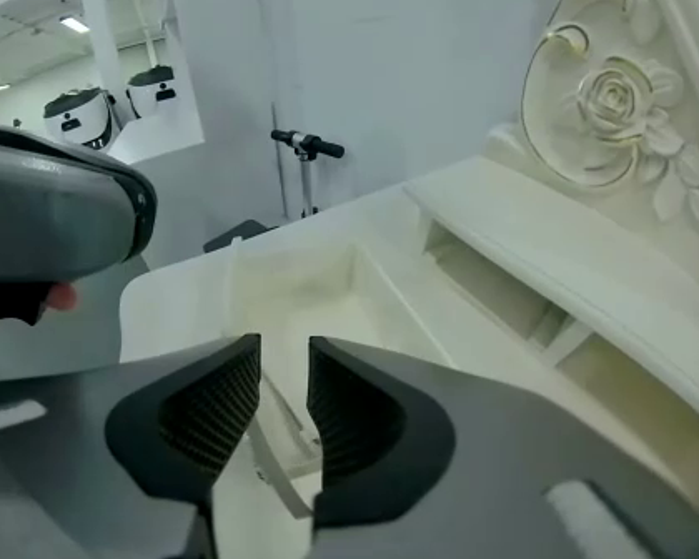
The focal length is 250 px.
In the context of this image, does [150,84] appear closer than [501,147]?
No

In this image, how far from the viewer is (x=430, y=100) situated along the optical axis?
0.961ft

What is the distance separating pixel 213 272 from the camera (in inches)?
9.75

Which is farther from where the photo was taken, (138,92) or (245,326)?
(138,92)

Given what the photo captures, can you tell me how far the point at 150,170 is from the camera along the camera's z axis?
55.7 centimetres

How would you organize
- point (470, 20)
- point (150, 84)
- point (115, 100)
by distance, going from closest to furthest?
point (470, 20), point (150, 84), point (115, 100)

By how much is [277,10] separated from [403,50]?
433 mm

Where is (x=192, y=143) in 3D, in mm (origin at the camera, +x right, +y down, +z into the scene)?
(-473, -402, 588)

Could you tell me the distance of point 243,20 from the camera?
412 millimetres

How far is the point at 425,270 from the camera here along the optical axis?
10.19 inches

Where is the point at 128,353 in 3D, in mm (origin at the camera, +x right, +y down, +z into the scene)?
(-187, 78, 173)

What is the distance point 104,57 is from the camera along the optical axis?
3.315 feet

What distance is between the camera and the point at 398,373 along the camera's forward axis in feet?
0.278

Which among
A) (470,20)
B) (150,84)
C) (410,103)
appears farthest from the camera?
(150,84)

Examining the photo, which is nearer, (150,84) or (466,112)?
(466,112)

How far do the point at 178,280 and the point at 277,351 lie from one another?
140 mm

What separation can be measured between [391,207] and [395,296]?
199 mm

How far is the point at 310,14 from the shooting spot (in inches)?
13.01

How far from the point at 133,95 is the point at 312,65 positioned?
2019mm

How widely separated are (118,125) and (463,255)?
2.890 metres

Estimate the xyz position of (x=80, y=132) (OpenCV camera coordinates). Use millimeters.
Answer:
(-1920, -970, 944)

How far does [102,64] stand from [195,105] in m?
2.390

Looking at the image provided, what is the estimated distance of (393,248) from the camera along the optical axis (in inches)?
11.00
